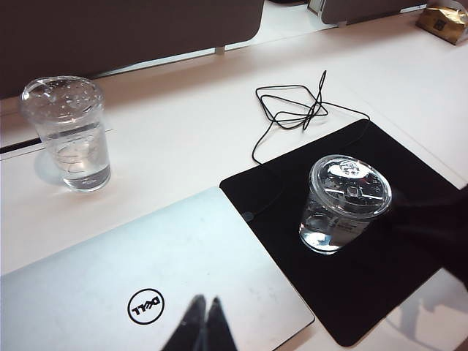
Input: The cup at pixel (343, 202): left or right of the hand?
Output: Right.
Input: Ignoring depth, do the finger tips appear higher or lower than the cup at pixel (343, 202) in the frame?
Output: Lower.
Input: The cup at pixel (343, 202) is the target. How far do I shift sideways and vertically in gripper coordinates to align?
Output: Right: 12.4 centimeters, down: 13.1 centimeters.
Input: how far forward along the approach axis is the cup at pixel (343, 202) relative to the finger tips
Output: 25.3 centimeters.
